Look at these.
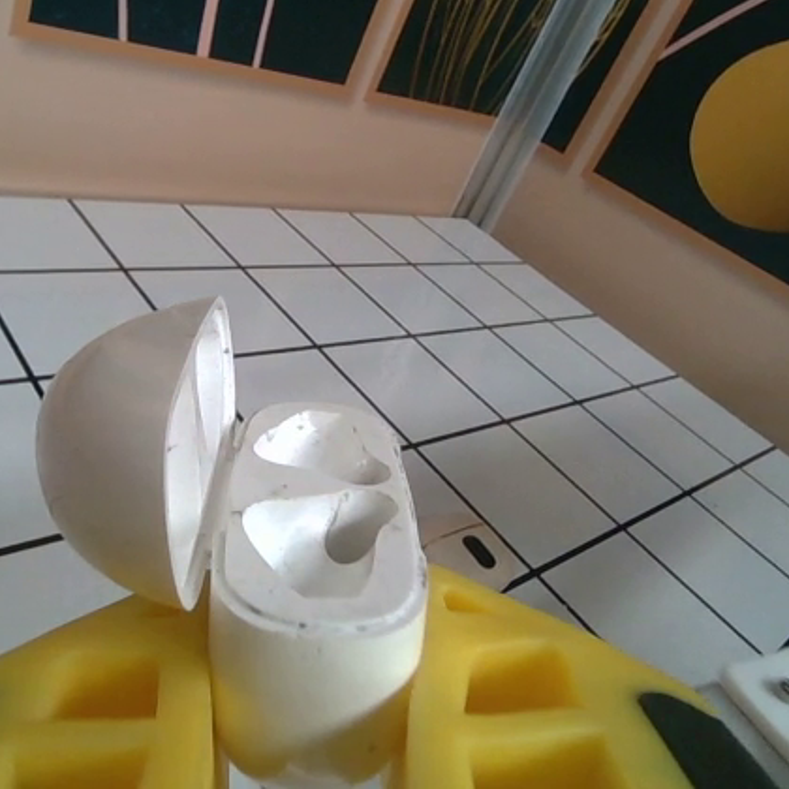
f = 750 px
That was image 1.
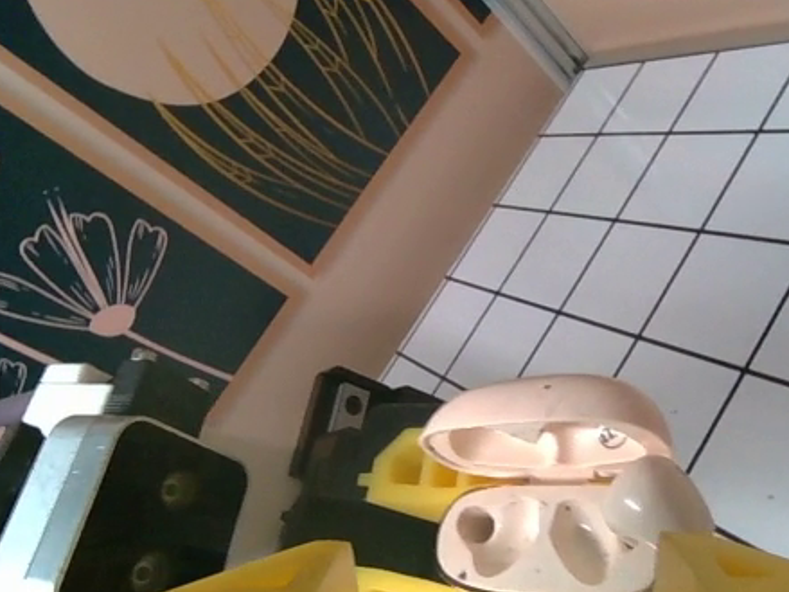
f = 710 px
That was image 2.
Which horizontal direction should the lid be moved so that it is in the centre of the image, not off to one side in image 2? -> Left.
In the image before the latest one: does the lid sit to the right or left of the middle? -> Left.
